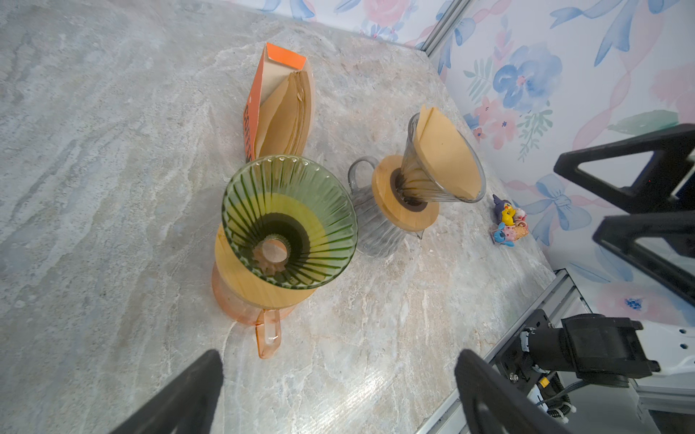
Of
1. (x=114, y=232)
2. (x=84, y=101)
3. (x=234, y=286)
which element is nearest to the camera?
(x=234, y=286)

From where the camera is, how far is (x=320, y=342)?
30.1 cm

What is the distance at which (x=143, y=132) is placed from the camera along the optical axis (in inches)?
11.85

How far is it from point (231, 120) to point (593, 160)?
0.414 metres

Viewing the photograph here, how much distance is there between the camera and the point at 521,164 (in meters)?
0.673

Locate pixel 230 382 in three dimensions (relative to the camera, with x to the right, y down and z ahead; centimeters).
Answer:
(-11.3, 15.2, 24.7)

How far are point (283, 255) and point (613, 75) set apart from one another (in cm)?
75.3

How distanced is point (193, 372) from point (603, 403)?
78.3 centimetres

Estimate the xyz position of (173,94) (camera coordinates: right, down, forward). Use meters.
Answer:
(-0.233, -0.167, 0.338)

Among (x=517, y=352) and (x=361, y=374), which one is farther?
(x=517, y=352)

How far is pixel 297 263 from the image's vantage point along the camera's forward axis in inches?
8.37

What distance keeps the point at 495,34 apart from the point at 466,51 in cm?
8.1

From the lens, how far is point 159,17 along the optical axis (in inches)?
14.80

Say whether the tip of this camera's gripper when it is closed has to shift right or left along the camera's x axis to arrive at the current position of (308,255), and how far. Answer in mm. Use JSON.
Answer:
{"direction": "left", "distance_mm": 29}

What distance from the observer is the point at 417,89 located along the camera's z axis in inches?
25.75

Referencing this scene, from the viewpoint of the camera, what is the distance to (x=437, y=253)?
452mm

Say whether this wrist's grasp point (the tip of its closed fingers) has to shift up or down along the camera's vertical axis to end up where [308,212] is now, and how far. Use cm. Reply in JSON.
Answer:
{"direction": "up", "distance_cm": 5.9}

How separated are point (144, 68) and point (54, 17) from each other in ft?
0.345

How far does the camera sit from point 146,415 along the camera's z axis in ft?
0.206

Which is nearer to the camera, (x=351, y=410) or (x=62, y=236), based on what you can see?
(x=62, y=236)

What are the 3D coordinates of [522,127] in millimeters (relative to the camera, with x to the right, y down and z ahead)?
(488, -238, 655)

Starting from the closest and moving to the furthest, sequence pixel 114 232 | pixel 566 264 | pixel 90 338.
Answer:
pixel 90 338 → pixel 114 232 → pixel 566 264

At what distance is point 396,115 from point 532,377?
0.548 metres

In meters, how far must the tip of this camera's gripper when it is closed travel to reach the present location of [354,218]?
0.111

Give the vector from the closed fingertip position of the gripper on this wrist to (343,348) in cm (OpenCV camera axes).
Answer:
(0.3, 9.9, 21.7)

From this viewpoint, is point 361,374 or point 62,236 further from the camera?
point 361,374

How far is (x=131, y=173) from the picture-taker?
27.9cm
